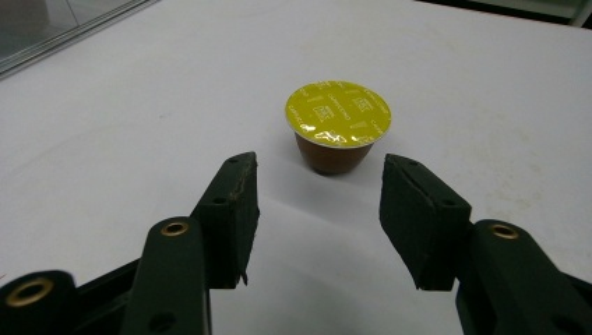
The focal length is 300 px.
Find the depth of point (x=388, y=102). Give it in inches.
8.6 in
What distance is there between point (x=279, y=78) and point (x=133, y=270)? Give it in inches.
7.7 in
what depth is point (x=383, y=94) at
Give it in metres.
0.226 m
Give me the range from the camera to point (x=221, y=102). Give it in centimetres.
21.6 cm
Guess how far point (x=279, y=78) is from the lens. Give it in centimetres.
23.7 cm
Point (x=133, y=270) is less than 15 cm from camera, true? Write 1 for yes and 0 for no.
1
